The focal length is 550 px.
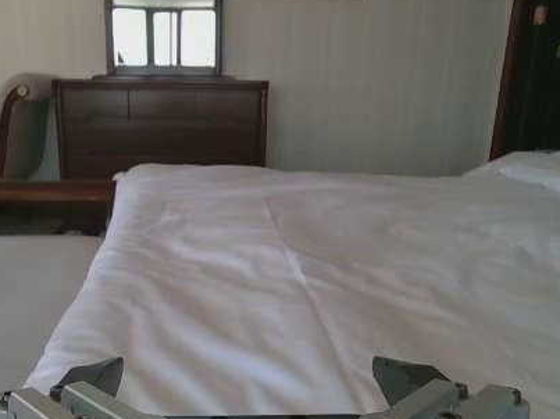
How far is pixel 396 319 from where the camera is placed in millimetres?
617

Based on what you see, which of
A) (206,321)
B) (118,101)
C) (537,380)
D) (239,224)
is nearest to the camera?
(537,380)

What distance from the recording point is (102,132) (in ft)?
9.581

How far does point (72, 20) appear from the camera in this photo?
10.584 ft

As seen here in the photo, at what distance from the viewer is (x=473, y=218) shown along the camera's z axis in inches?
43.16

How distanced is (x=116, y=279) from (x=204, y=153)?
2372 mm

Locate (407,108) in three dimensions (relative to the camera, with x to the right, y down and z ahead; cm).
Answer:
(81.4, -64.5, 369.4)

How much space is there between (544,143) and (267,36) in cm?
185.6

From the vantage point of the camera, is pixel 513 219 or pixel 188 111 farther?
pixel 188 111

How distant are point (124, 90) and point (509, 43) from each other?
7.846ft

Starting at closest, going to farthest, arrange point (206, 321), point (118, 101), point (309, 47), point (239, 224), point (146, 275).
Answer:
point (206, 321), point (146, 275), point (239, 224), point (118, 101), point (309, 47)

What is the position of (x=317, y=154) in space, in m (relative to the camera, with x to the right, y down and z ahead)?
(0.236, -0.354, 3.657)

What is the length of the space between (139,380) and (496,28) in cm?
376.0

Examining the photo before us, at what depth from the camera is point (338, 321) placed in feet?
1.906

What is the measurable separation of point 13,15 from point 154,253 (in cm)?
295.3

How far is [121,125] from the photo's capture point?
9.613ft

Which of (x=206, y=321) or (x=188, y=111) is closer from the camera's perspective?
(x=206, y=321)

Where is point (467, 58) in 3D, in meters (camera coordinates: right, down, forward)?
(1.180, -0.953, 3.689)

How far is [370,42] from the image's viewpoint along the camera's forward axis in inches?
140.26

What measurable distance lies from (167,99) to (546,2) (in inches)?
91.85

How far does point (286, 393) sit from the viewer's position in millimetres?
461

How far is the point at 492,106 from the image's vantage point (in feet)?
12.416
